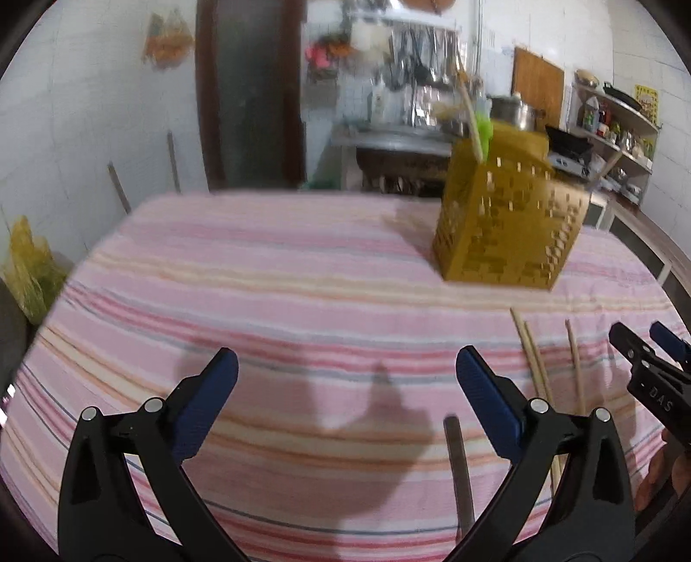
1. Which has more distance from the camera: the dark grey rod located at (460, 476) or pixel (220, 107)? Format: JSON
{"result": "pixel (220, 107)"}
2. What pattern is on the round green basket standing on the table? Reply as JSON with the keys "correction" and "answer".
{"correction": "The basket is mustard yellow and has straight sides with corners, not round and green.", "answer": "Its sides are perforated with rows of small holes."}
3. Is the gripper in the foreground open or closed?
The gripper is open, with a wide gap between its two fingers.
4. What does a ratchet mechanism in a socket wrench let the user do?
It lets the user turn a fastener in one direction while swinging the handle back freely, without lifting the wrench off.
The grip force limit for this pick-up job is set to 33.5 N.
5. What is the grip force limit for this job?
The grip force limit is 33.5 N.
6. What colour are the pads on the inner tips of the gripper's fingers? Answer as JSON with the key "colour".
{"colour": "dark blue"}
